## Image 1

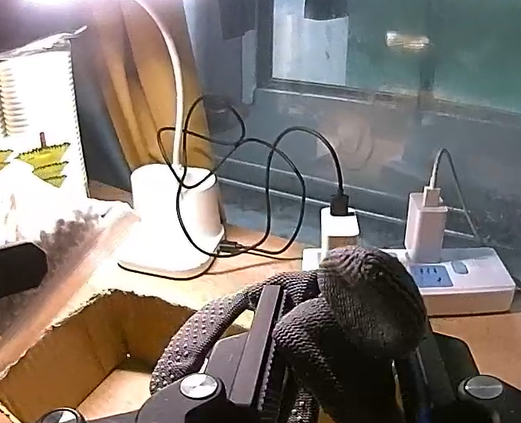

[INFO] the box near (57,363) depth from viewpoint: 28 cm.
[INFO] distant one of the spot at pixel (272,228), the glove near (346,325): The spot at pixel (272,228).
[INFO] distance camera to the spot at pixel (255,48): 56 cm.
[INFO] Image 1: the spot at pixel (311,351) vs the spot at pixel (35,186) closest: The spot at pixel (311,351).
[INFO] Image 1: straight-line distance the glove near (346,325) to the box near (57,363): 26 cm.
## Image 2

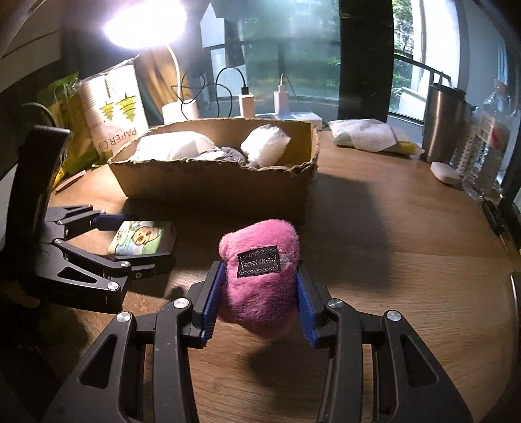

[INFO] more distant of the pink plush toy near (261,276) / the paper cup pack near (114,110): The paper cup pack.
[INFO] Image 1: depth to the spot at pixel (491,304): 37 cm.
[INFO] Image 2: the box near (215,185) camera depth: 19 cm.
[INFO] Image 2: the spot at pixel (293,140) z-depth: 26 cm.
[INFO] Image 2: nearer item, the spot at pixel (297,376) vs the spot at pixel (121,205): The spot at pixel (297,376).
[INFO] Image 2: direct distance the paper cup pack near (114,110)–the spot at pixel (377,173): 52 cm.
